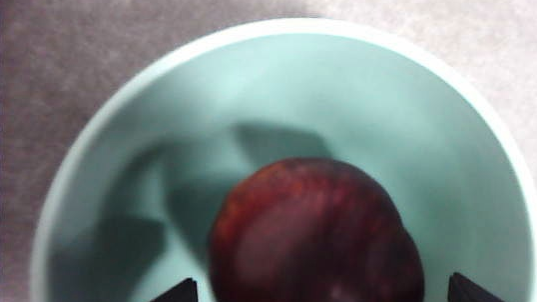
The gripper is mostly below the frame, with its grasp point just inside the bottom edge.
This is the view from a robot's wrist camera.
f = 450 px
**Specify the displacement of the fingertips to the bowl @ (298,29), resolved along the gripper's left-right, up-down and forward-back axes. Give it in inches. Round it. Write numbers in words.**
Zero inches to the left, three inches up, zero inches forward

**Please report the distance between the lens and the plum. Give it in inches. Round it. Write numbers in words.**
Four inches

